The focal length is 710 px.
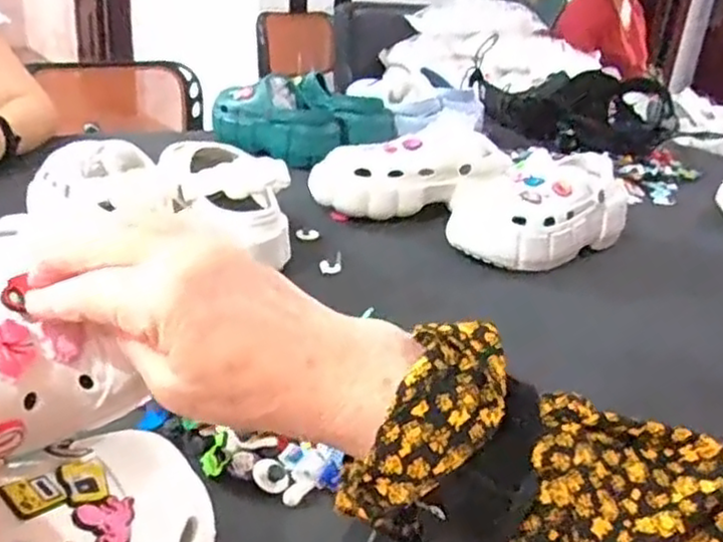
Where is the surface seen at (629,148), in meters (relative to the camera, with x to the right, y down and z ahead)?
(0.525, -0.241, 1.386)

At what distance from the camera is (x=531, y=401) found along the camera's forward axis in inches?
11.35

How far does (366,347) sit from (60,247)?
133 millimetres

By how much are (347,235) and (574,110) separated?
837 millimetres

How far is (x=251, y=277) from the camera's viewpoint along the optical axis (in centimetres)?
26.5

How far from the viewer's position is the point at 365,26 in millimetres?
2525

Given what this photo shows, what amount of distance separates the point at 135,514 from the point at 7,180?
0.70 meters

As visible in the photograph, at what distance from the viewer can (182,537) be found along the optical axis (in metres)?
0.33

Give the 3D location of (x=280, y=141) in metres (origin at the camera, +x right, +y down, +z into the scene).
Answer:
(-0.131, -0.210, 1.142)

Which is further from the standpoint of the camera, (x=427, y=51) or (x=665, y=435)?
(x=427, y=51)

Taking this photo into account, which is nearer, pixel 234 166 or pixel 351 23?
pixel 234 166

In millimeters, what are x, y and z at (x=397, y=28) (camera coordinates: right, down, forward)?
(127, -866, 2524)

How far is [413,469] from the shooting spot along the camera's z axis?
0.25 meters

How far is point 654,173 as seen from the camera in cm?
129.2

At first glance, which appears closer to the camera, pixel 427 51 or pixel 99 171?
pixel 99 171

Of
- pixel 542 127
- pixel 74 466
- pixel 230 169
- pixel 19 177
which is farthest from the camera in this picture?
pixel 542 127

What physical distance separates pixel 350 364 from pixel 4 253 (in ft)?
0.55

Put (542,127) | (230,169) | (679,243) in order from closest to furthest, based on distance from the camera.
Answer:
(230,169)
(679,243)
(542,127)

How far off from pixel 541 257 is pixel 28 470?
24.05 inches

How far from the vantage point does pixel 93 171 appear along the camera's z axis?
73.3cm

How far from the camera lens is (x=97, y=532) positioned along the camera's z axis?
0.31 metres

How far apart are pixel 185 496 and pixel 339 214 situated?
611 millimetres

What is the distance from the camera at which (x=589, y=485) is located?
0.822 feet
